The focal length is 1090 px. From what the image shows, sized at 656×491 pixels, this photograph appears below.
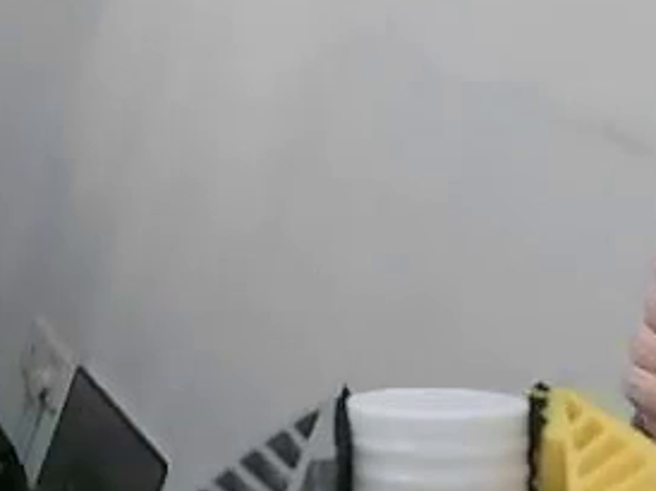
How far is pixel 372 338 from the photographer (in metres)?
1.144

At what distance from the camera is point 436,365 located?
105.9 cm

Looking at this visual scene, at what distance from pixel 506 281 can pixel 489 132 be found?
142mm

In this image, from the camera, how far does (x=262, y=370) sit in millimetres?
1309

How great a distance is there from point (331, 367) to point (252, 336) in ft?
0.536

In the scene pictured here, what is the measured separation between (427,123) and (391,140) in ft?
0.187

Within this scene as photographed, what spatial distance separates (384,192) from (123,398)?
61.2cm

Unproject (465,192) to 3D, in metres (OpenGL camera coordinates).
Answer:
(0.132, 0.050, -1.039)

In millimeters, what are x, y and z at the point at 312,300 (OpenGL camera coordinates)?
(-17, -61, -1239)

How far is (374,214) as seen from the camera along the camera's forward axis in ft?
3.780

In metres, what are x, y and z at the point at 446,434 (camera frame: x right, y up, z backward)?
(0.016, -0.025, -0.146)

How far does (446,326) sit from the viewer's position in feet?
3.452

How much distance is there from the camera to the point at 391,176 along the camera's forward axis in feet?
3.715

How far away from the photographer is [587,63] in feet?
3.011

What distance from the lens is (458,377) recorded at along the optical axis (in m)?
1.035

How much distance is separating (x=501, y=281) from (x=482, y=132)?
143 mm

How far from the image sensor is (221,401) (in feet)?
4.530
